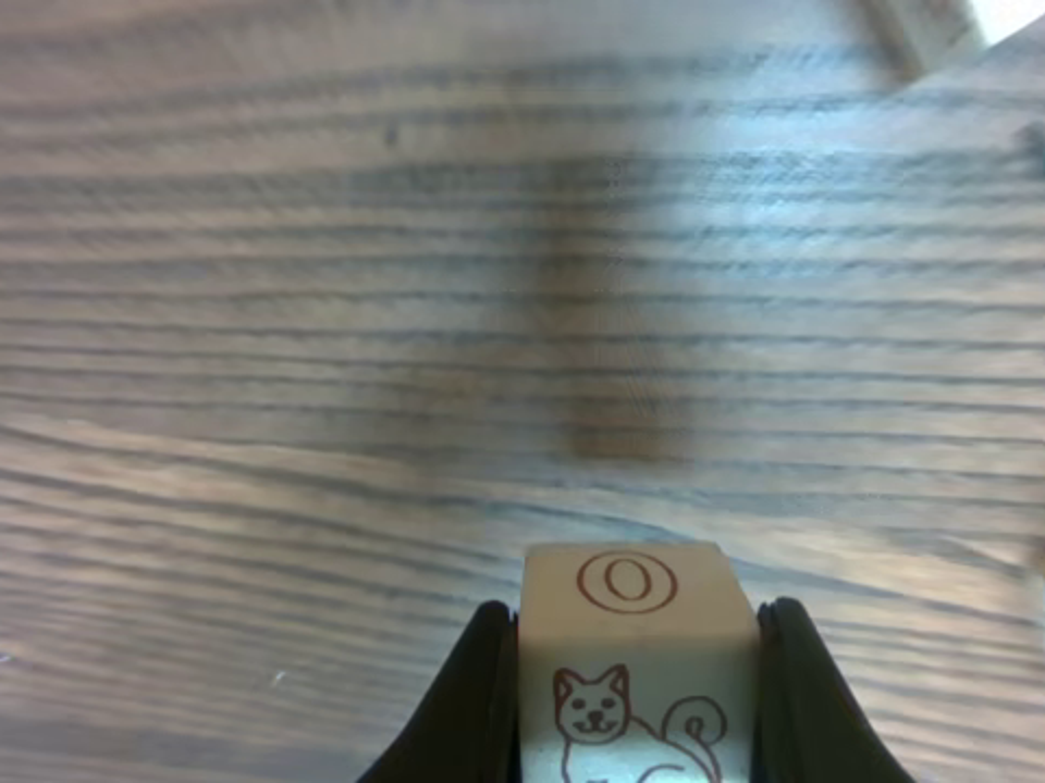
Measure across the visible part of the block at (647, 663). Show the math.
True span ≈ 2.8 cm
Opposite edges: (519, 663), (756, 663)
Apparent span = 756 - 519 = 237 px
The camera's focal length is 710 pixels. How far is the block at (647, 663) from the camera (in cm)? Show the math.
Distance = focal length * true span / apparent span = 710 * 2.8 / 237 = 8.4 cm
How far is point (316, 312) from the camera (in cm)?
14.1
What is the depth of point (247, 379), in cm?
14.4
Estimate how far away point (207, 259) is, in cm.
13.9
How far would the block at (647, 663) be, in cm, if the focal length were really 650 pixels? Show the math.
Distance = focal length * true span / apparent span = 650 * 2.8 / 237 = 7.7 cm
